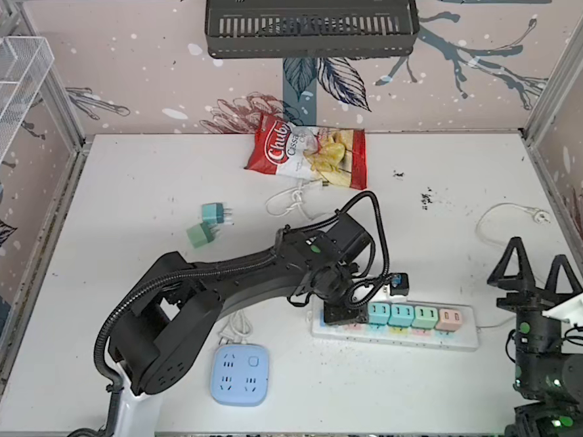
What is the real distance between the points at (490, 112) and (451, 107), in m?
0.099
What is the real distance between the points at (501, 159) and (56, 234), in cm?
107.3
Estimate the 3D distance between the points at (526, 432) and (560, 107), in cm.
82.3
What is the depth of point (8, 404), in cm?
83.6
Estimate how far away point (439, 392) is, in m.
0.847
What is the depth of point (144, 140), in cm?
124.2
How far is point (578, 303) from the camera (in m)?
0.622
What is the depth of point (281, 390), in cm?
83.9
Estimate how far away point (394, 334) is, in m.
0.870
